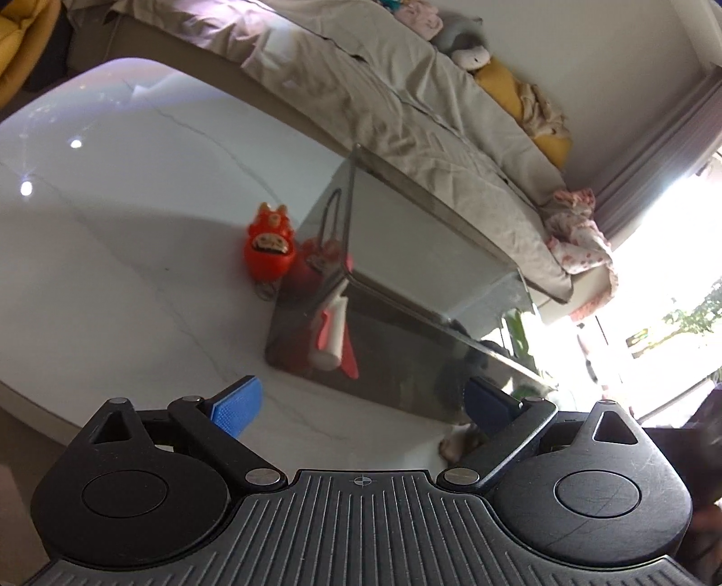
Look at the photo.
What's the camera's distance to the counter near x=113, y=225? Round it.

About 27 cm from the camera.

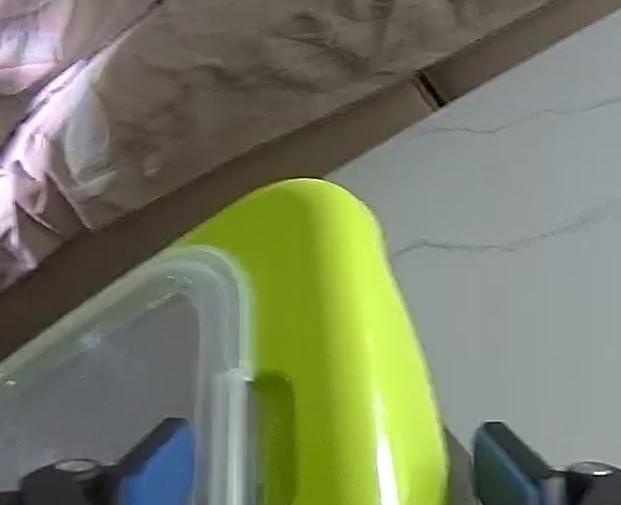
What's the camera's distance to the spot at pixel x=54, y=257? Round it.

About 112 cm from the camera.

